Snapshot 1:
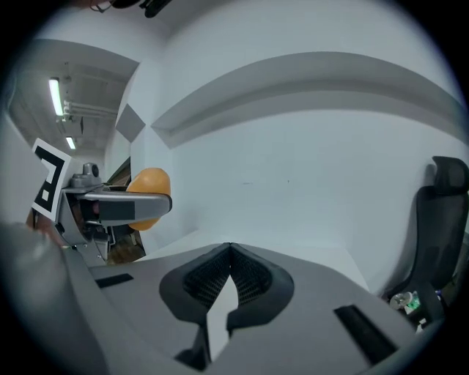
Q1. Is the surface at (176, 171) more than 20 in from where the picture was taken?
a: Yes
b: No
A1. a

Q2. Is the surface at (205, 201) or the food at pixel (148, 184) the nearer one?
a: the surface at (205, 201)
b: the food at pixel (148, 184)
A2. b

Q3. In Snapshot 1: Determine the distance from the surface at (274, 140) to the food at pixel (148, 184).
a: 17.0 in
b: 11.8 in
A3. a

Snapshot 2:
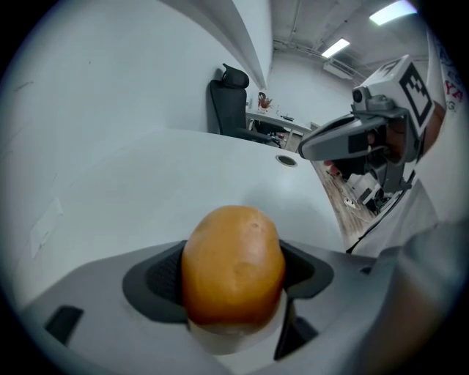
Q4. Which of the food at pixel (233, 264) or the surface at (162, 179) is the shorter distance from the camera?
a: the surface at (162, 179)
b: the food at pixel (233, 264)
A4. b

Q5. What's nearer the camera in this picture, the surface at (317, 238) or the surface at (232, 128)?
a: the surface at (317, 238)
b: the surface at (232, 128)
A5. a

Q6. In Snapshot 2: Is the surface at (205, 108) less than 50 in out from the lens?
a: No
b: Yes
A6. b

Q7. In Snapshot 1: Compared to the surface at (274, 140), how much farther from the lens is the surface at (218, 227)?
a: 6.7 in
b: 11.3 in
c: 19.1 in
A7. a

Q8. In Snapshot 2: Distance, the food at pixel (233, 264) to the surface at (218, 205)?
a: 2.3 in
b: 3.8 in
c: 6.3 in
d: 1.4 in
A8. b

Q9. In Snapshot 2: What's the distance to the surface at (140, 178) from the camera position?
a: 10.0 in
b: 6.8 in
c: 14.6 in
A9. b

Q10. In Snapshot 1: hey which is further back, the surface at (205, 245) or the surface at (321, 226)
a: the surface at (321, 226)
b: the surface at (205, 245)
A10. b

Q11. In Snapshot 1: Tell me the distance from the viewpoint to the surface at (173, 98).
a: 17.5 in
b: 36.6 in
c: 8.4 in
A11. a

